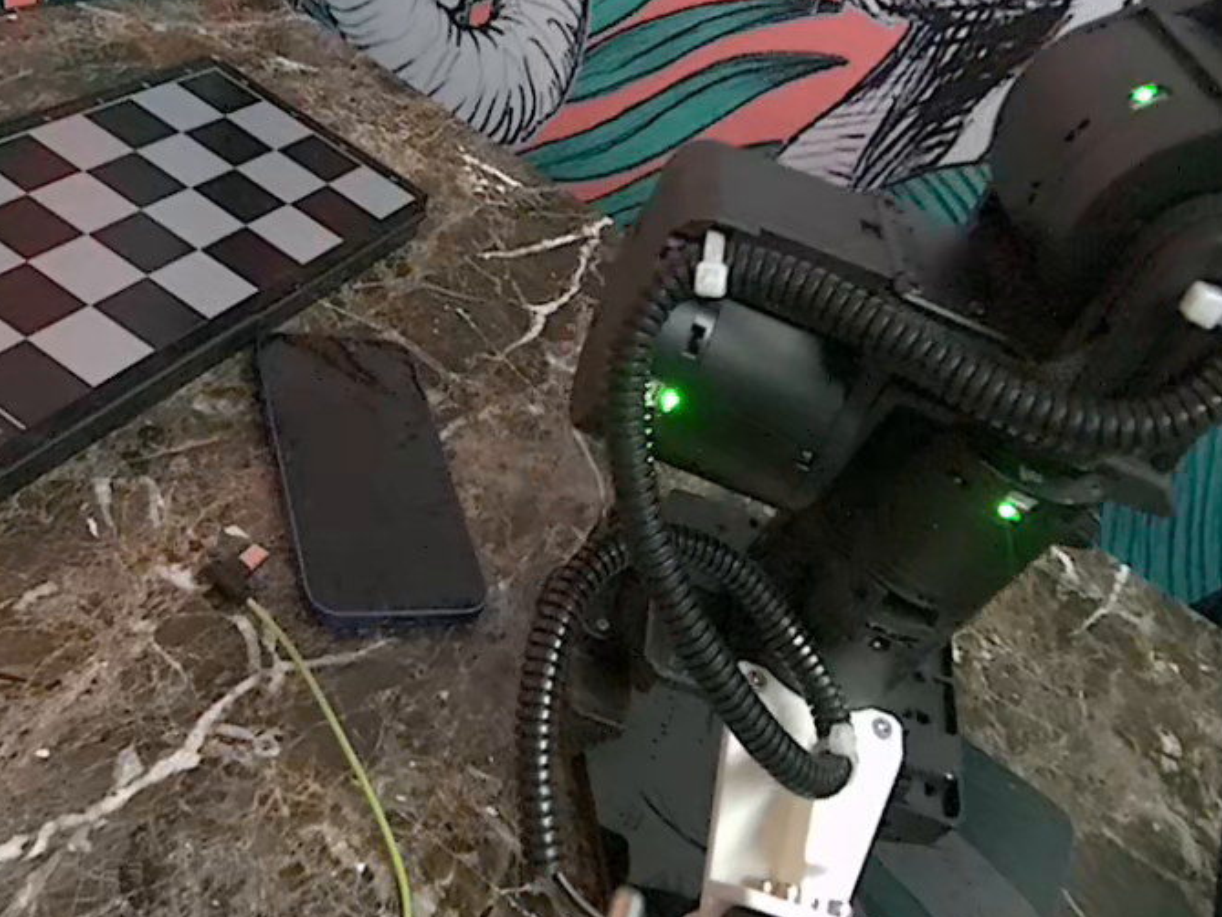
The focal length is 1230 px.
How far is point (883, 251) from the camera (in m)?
0.28
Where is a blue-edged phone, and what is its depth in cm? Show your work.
Pixel: (369, 483)
Opposite edges: (281, 497), (452, 462)
Apparent size = sqrt((452 - 281)^2 + (497 - 462)^2) = 175 px
Physical size ≈ 7.4 cm
Depth = focal length * physical size / apparent size = 1230 * 7.4 / 175 = 52.0 cm
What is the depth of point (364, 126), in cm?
72.4
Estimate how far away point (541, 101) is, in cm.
82.8
